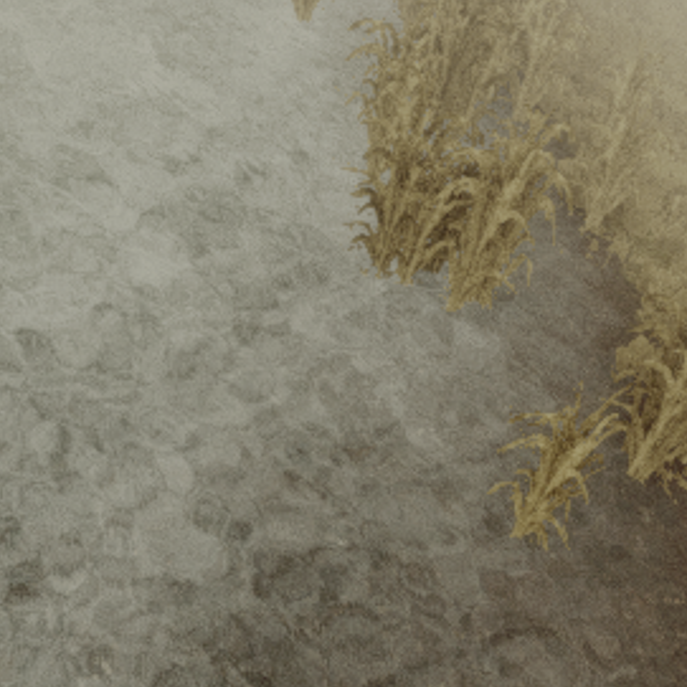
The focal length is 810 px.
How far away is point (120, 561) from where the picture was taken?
5003 mm

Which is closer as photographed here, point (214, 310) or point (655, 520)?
point (655, 520)

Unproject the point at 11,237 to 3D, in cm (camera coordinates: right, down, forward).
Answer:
(-247, -85, 669)

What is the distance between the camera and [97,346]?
609 centimetres

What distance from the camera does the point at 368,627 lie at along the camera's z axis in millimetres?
4944

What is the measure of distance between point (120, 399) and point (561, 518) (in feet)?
10.3

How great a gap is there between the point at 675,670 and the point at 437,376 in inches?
105

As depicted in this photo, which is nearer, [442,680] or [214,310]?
[442,680]

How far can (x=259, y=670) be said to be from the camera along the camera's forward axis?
4696 millimetres

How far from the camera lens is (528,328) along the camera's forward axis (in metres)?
7.07

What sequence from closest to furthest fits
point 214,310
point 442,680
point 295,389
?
1. point 442,680
2. point 295,389
3. point 214,310

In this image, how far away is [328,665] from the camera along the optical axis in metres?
4.75

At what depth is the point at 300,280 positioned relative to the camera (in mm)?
6959

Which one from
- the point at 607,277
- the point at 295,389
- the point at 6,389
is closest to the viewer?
the point at 6,389

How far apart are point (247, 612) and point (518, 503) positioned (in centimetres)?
174

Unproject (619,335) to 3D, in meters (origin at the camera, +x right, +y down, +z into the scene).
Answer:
(2.58, -0.07, 7.22)

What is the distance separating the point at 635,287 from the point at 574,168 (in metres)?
1.53

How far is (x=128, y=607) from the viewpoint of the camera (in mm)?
4826

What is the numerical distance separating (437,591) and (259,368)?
2080 millimetres

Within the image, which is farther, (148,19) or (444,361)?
(148,19)

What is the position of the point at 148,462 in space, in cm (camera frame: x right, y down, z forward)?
(-117, 73, 549)

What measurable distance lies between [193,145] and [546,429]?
4338 mm

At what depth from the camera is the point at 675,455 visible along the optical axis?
225 inches
